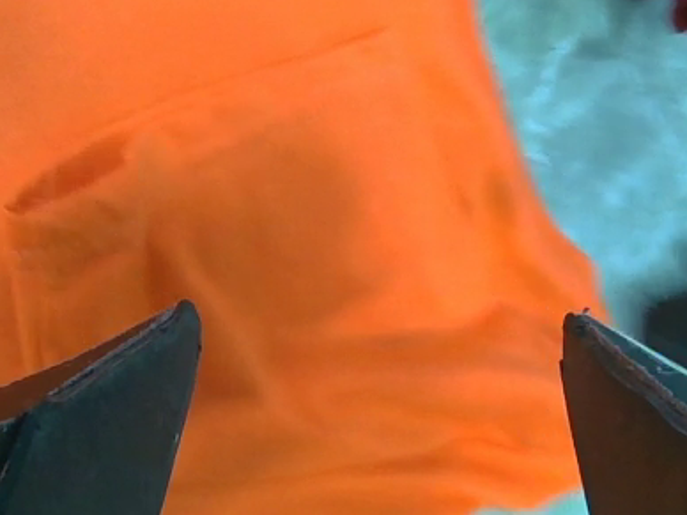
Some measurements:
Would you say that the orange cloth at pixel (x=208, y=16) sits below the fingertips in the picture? no
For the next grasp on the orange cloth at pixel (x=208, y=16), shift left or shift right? left
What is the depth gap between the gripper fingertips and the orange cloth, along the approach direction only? 11.6 centimeters
